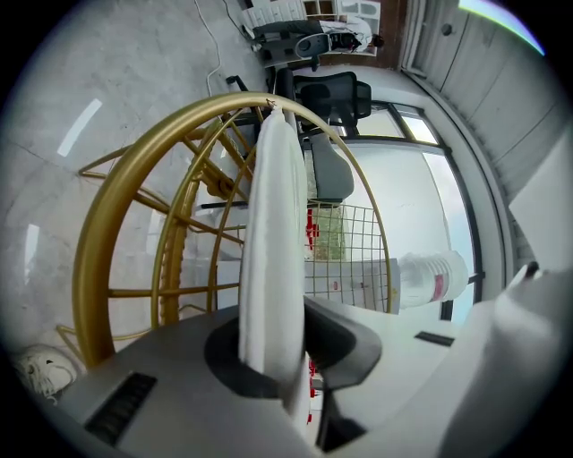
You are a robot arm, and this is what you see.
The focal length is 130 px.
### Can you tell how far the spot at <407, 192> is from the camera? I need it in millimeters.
Roughly 1071 mm from the viewpoint.

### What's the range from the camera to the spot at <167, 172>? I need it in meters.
Looks like 0.370 m.

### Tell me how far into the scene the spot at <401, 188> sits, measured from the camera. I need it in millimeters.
Around 1097 mm.

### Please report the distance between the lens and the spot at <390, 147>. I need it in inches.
Roughly 47.2 in from the viewpoint.

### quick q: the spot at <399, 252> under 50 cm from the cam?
nope

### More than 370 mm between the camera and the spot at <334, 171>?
yep

